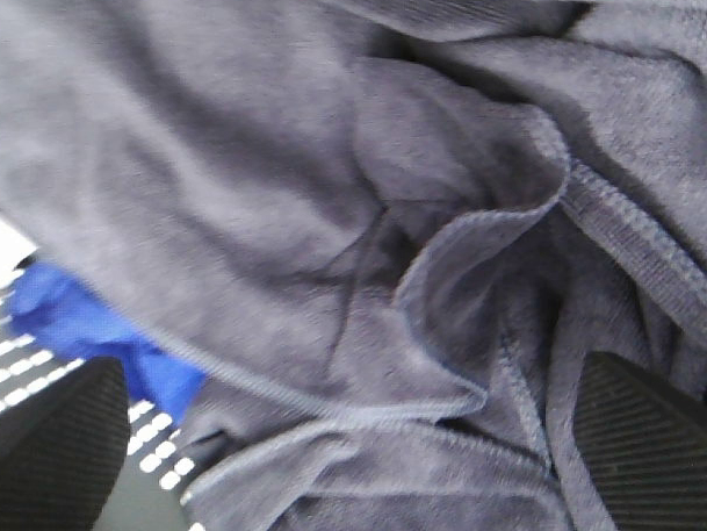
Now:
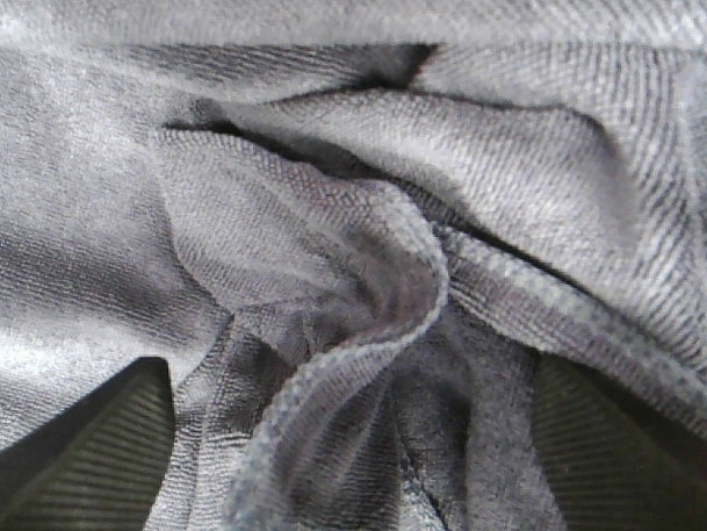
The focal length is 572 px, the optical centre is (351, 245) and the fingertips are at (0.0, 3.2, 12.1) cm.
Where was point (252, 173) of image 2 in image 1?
[430, 92]
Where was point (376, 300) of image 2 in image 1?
[502, 204]
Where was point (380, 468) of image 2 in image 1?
[484, 331]
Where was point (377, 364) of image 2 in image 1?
[501, 242]
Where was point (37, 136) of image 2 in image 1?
[274, 54]
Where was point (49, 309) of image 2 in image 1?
[260, 181]
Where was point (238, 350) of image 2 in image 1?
[386, 235]
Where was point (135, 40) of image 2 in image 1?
out of view
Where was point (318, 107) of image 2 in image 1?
[491, 46]
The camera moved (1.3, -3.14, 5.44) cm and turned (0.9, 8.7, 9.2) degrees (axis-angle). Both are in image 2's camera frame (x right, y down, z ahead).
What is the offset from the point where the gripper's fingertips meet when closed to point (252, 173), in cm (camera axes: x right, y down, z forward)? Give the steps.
Match in image 1: (430, 92)
Lens distortion: small
Without the rotation = (430, 92) rotated by (-0.9, -8.7, -9.2) degrees = (318, 99)
Disparity in y = 99 - 173 = -74 px
Pixels from centre = 99 - 245 = -146 px
Depth = (focal length · move down - pixels from centre · move ahead) / disparity = (572 · (-3.14) - (-146) · 5.44) / (-74) = (-1796.08 - (-794.24)) / (-74) = -1001.84 / (-74) = 13.5 cm
Right of the camera = (x - centre x) · depth / focal length = (252 - 351) · 13.5 / 572 = -2.3 cm
Down from the camera = (y - centre y) · depth / focal length = (173 - 245) · 13.5 / 572 = -1.7 cm
From the fingertips = (right, down, depth) - fingertips = (-2.3, -1.7, 13.5) - (0.0, 3.2, 12.1) = (-2.3, -4.9, 1.4) cm
Between the fingers? no
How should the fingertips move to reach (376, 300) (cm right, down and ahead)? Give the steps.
Match in image 1: (502, 204)
Lens distortion: small
Without the rotation = (502, 204) rotated by (-0.9, -8.7, -9.2) degrees = (405, 198)
Disparity in y = 198 - 300 = -102 px
Pixels from centre = 198 - 245 = -47 px
Depth = (focal length · move down - pixels from centre · move ahead) / disparity = (572 · (-3.14) - (-47) · 5.44) / (-102) = (-1796.08 - (-255.68)) / (-102) = -1540.4 / (-102) = 15.1 cm
Right of the camera = (x - centre x) · depth / focal length = (376 - 351) · 15.1 / 572 = 0.7 cm
Down from the camera = (y - centre y) · depth / focal length = (300 - 245) · 15.1 / 572 = 1.5 cm
From the fingertips = (right, down, depth) - fingertips = (0.7, 1.5, 15.1) - (0.0, 3.2, 12.1) = (0.7, -1.7, 3.0) cm
Between the fingers? no
